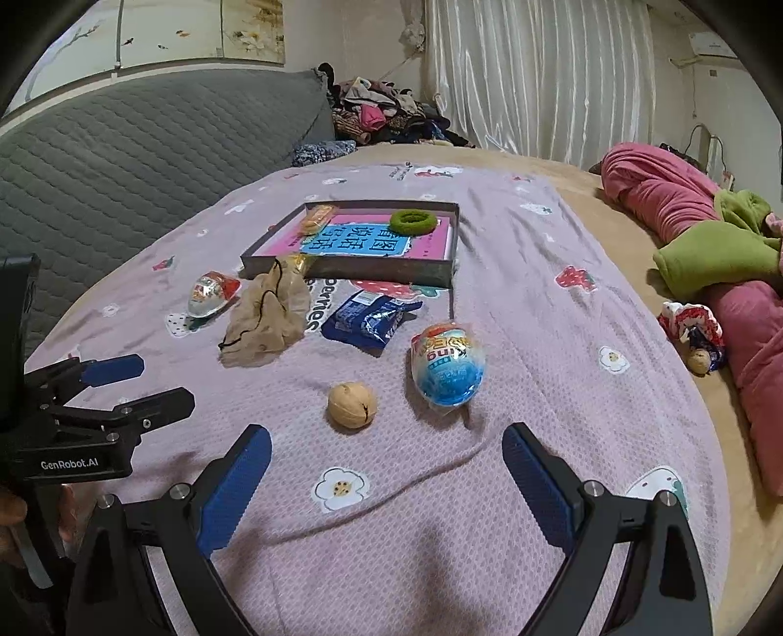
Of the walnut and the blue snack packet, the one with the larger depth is the blue snack packet.
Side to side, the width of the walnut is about 3.4 centimetres.
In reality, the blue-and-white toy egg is 5.3 centimetres wide.
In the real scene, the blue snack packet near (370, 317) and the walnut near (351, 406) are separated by 9.5 centimetres, point to point.
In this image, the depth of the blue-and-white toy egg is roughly 19.4 centimetres.
